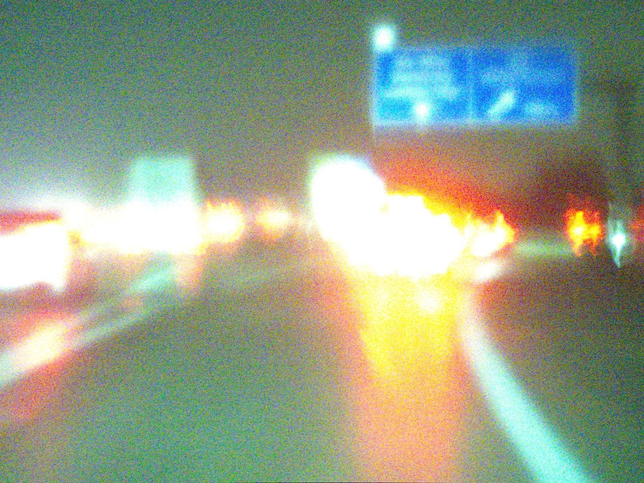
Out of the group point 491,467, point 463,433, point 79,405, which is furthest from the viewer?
point 79,405

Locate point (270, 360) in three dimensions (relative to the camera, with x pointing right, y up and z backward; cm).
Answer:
(-55, -126, -1467)

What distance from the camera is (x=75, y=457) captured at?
8747 mm

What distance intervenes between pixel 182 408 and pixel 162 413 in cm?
38

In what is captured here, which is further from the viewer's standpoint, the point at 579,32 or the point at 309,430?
the point at 579,32

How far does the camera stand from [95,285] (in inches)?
855

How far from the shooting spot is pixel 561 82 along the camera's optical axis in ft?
179

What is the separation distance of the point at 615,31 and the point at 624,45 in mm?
607

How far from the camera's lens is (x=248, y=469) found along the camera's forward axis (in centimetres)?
843

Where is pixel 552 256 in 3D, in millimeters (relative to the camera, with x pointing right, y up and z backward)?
(9173, -576, -54920)

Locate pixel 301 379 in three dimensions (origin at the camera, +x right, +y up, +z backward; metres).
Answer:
(-0.19, -1.29, -12.91)

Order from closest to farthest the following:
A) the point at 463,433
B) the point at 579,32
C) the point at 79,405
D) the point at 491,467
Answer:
the point at 491,467
the point at 463,433
the point at 79,405
the point at 579,32

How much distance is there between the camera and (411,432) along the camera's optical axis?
975 centimetres

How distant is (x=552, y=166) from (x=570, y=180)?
2.89 feet

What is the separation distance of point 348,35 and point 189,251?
10.7m

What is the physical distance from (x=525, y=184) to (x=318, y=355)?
40.7 m

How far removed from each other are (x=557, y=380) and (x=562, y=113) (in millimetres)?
42345

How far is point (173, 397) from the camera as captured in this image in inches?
462

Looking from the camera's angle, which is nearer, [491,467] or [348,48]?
[491,467]

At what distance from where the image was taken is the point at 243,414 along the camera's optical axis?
1070 cm

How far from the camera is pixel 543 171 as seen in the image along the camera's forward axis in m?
54.8

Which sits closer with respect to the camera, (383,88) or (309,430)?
(309,430)

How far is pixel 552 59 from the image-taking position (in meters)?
54.6
